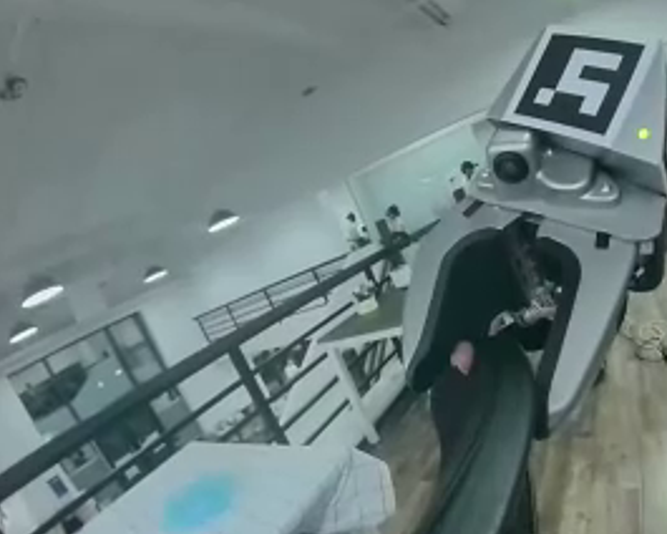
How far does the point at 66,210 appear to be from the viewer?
3.960m

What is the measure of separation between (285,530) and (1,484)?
117.1cm

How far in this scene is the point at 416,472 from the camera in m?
1.710

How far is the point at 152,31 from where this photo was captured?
2698 millimetres

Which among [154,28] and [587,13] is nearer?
[154,28]

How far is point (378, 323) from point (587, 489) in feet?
4.070

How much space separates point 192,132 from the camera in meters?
4.175

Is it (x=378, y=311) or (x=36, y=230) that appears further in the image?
(x=36, y=230)

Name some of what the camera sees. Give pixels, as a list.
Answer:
- backrest (454, 454)

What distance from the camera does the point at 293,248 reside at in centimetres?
636.9

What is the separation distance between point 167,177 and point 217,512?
4.615 m

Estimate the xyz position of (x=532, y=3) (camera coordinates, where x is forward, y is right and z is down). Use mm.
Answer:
(3780, 2216, -3119)

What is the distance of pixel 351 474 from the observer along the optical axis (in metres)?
0.781

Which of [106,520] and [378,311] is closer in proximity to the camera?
[106,520]

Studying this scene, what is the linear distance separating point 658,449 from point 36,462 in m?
2.427

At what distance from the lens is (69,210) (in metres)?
3.979

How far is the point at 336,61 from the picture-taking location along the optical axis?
4362mm

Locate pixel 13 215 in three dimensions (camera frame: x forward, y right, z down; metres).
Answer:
(3.414, -3.354, -0.667)
